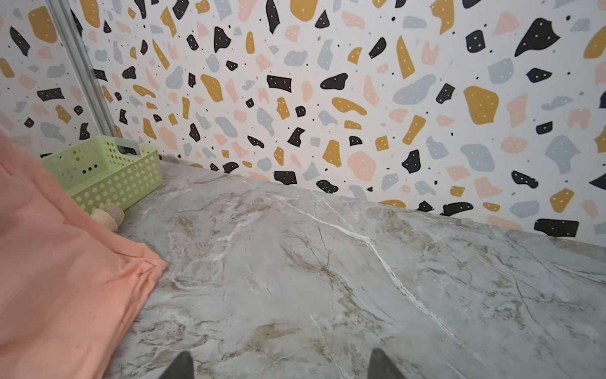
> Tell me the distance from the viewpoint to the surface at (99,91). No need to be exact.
69 cm
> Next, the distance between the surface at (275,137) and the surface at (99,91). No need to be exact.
50 cm
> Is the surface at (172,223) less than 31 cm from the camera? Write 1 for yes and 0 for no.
0
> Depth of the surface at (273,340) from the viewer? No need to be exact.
32 cm
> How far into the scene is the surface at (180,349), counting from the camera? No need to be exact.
31 cm
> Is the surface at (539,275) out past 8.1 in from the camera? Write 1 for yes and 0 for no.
1
